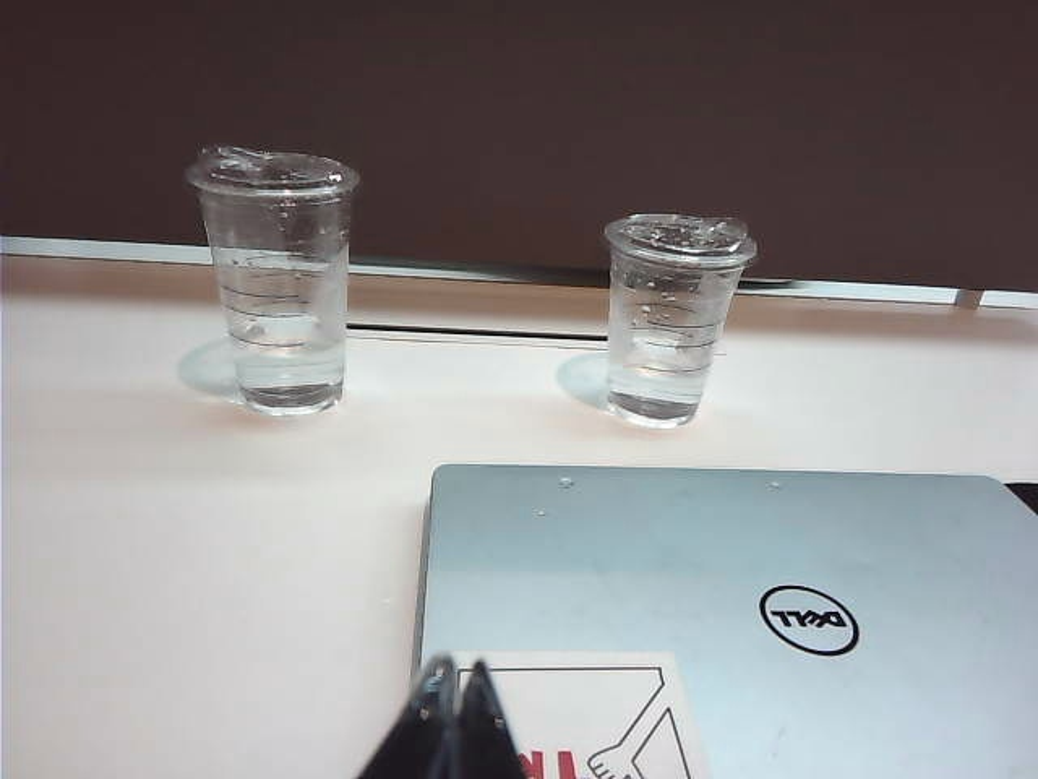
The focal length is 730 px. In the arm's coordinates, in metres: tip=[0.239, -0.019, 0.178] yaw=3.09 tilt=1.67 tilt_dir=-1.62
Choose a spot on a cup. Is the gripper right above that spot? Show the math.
Cup: pixel (276, 210)
Spot straight below the gripper: below the picture
Gap right in the picture ≈ -0.134 m
Gap up in the picture ≈ 0.334 m
Picture right, in the arm's axes = (cos(yaw), sin(yaw)) = (cos(3.09), sin(3.09)) = (-0.999, 0.052)
Picture up, in the arm's axes = (-sin(yaw), cos(yaw)) = (-0.052, -0.999)
Move = gap right * picture right + gap up * picture up = -0.134 * (-0.999, 0.052) + 0.334 * (-0.052, -0.999) = (0.116, -0.341) m
Goal = tip + move = (0.239, -0.019) + (0.116, -0.341) = (0.355, -0.360) m
Length of the move = sqrt(0.116^2 + (-0.341)^2) = 0.360 m
Lined up (within 0.02 m)? 0.360 >= 0.02, so no
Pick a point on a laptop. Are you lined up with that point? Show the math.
Laptop: pixel (845, 617)
Spot straight below the gripper: below the picture
Gap right in the picture ≈ 0.150 m
Gap up in the picture ≈ 0.183 m
Picture right, in the arm's axes = (cos(yaw), sin(yaw)) = (cos(3.09), sin(3.09)) = (-0.999, 0.052)
Picture up, in the arm's axes = (-sin(yaw), cos(yaw)) = (-0.052, -0.999)
Move = gap right * picture right + gap up * picture up = 0.150 * (-0.999, 0.052) + 0.183 * (-0.052, -0.999) = (-0.159, -0.175) m
Goal = tip + move = (0.239, -0.019) + (-0.159, -0.175) = (0.080, -0.194) m
Length of the move = sqrt((-0.159)^2 + (-0.175)^2) = 0.236 m
Lined up (within 0.02 m)? 0.236 >= 0.02, so no
